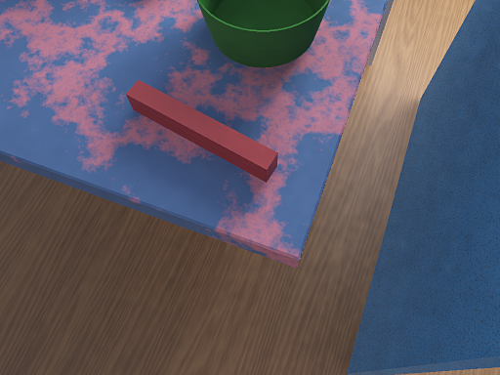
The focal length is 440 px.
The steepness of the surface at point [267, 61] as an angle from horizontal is 79°.
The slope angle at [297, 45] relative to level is 79°.
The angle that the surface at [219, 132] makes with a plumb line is 90°.
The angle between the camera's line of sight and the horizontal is 66°.
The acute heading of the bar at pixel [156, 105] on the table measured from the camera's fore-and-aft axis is 55°.
